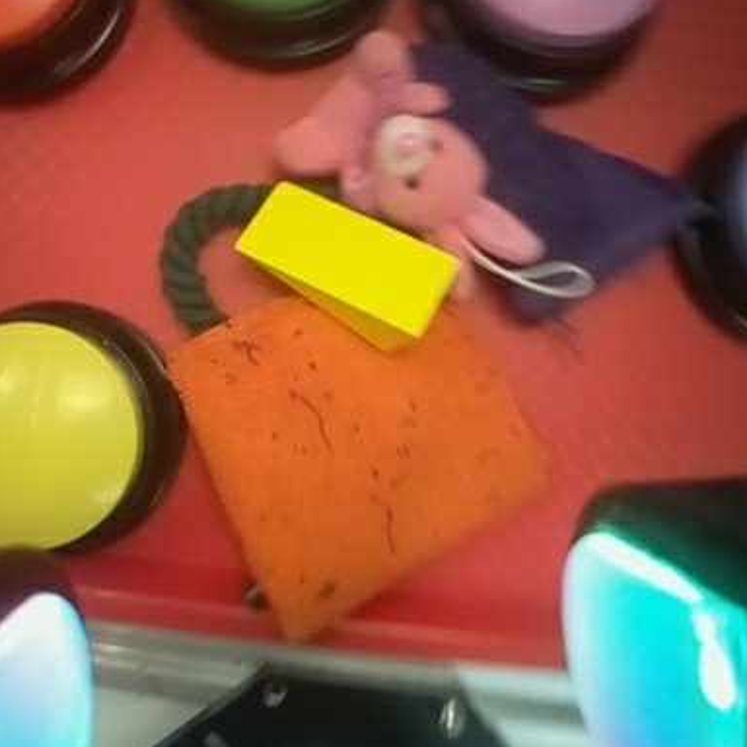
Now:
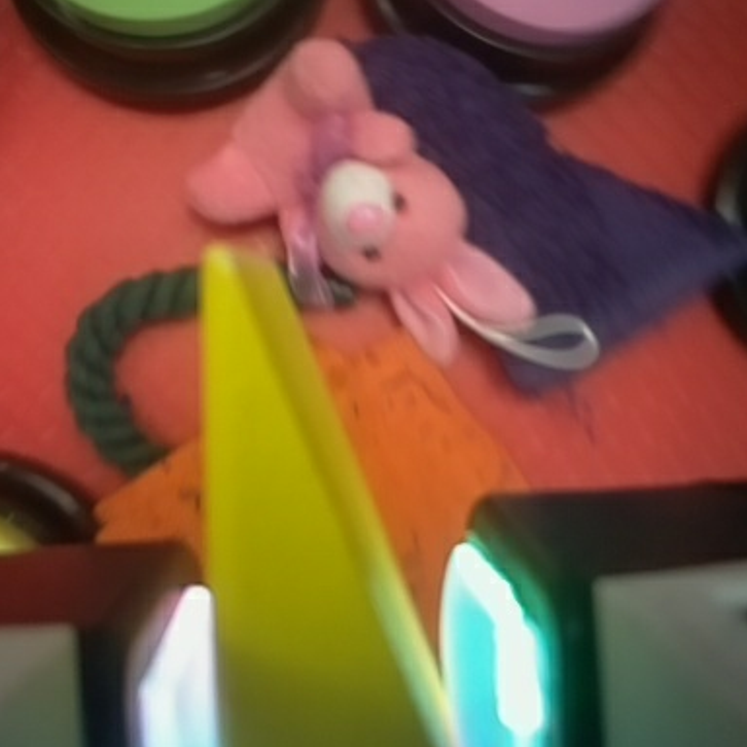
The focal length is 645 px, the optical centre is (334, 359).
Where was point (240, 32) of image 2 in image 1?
[324, 14]
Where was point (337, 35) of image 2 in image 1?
[395, 31]
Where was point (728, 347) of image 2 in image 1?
[685, 307]
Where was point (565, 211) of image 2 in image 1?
[553, 172]
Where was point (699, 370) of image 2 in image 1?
[658, 322]
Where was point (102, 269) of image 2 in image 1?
[196, 181]
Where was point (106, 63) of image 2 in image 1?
[223, 27]
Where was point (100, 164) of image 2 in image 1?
[206, 104]
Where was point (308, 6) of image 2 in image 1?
[375, 6]
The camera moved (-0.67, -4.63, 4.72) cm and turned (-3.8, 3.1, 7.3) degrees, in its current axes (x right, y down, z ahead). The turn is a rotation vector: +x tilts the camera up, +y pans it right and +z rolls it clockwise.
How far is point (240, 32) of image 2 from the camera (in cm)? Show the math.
Same point in image 1: (324, 14)
Lens distortion: too large to triangulate
Depth: about 14.9 cm
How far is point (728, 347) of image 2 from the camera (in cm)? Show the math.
Same point in image 1: (685, 307)
Lens distortion: too large to triangulate
Depth: about 18.9 cm
